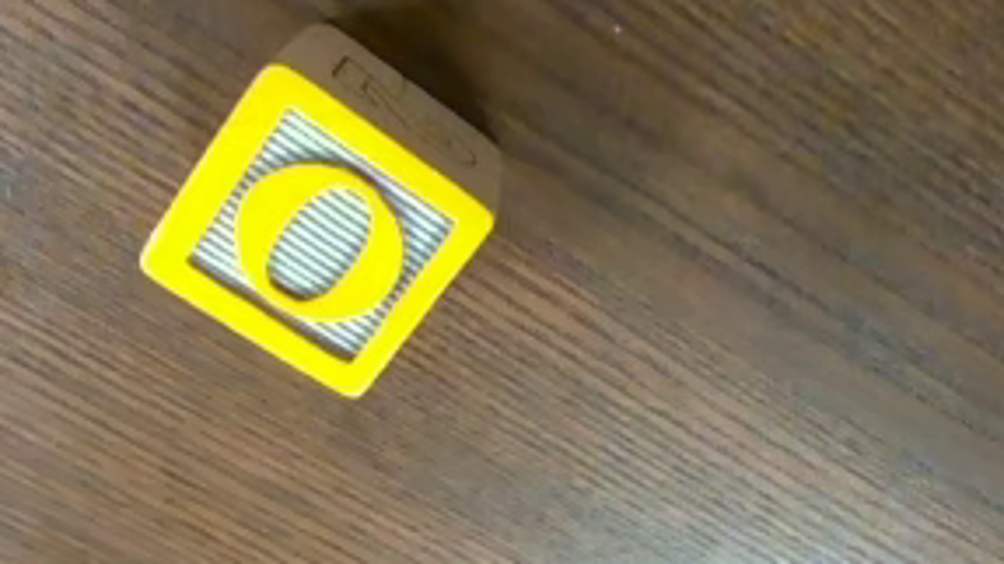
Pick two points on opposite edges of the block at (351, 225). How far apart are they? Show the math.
Actual size ≈ 3.0 cm
Edge pixels: (219, 137), (443, 287)
Size in pixels = √((443 - 219)² + (287 - 137)²) = 270 px
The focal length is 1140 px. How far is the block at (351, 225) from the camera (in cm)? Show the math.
Depth = focal length · actual size / size in pixels = 1140 · 3.0 / 270 = 12.7 cm
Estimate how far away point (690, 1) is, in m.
0.15
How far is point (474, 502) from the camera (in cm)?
18.0
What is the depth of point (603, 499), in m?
0.18
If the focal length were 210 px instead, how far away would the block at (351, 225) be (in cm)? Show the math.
Depth = focal length · actual size / size in pixels = 210 · 3.0 / 270 = 2.3 cm
